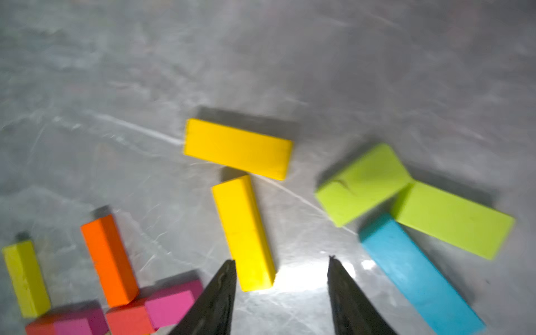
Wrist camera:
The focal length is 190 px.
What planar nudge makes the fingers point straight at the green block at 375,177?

right: 7.1 cm, then up: 2.0 cm

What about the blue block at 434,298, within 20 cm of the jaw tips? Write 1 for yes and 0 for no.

1

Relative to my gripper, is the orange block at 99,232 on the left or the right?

left

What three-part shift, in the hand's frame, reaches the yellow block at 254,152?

left: 1.7 cm, then up: 2.8 cm, then forward: 7.7 cm

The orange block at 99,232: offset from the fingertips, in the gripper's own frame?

left: 18.6 cm, then down: 6.1 cm, then forward: 8.3 cm

